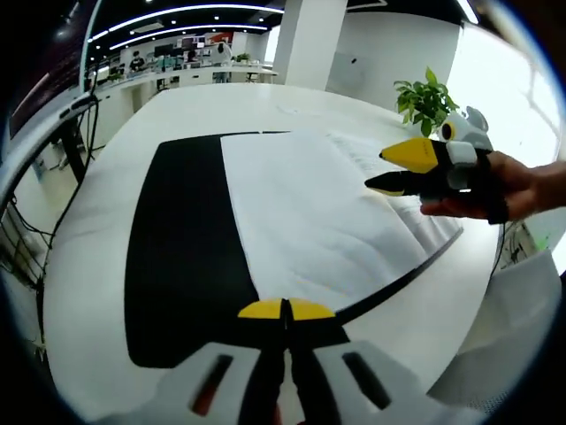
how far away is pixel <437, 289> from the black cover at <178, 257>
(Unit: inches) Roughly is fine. 11
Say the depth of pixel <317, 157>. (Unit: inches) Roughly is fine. 11
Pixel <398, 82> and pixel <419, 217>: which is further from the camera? pixel <398, 82>
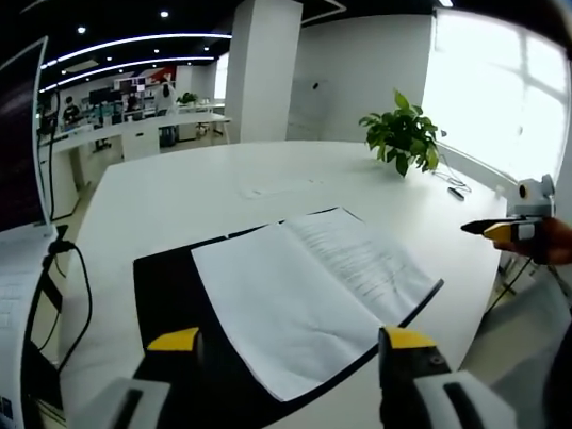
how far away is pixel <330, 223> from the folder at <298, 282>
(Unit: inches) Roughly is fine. 8
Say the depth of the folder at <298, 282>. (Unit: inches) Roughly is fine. 13
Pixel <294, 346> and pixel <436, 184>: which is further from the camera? pixel <436, 184>
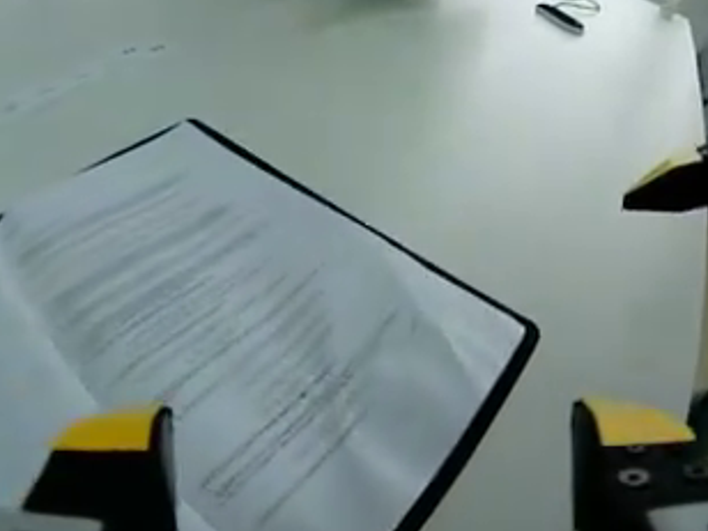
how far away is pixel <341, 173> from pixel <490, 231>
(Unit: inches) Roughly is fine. 5
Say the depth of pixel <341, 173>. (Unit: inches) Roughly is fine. 14
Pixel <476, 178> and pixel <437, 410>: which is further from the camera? pixel <476, 178>
